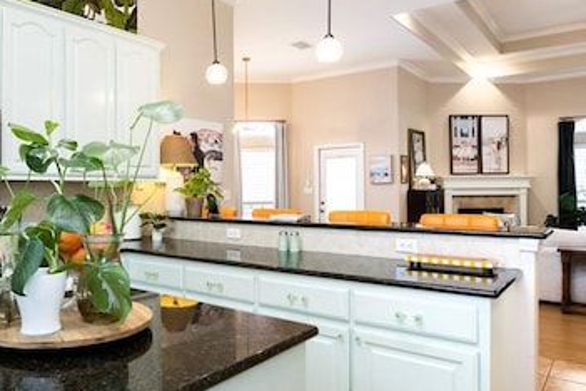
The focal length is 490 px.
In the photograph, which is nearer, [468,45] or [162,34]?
[162,34]

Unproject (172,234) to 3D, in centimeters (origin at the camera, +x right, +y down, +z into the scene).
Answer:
(-94, 30, 366)

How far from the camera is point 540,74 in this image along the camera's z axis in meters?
8.49

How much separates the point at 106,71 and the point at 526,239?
8.57 feet

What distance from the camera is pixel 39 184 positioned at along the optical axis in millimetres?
3050

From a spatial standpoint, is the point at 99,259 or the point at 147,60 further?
the point at 147,60

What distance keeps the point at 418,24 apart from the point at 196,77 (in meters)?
3.12

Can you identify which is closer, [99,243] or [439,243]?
[99,243]

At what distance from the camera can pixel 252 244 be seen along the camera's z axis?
10.7 ft

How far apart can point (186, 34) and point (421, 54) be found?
427cm

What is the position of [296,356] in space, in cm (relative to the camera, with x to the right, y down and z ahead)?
(0, 44, 137)

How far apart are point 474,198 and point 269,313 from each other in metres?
7.17

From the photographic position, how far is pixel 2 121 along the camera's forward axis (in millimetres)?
2483

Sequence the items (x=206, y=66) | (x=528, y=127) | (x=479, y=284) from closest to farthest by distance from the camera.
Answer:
(x=479, y=284)
(x=206, y=66)
(x=528, y=127)

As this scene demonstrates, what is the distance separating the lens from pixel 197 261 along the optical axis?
2.73 m

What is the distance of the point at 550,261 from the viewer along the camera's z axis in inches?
220

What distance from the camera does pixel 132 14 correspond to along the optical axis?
3655mm

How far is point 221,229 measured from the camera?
3420mm

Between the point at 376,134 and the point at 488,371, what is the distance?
5.90 meters

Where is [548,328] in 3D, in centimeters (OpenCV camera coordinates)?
(220, 117, 493)

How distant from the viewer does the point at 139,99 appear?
3375mm

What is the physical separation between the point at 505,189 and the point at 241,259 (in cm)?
713

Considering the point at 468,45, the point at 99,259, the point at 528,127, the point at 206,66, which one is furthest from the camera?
the point at 528,127
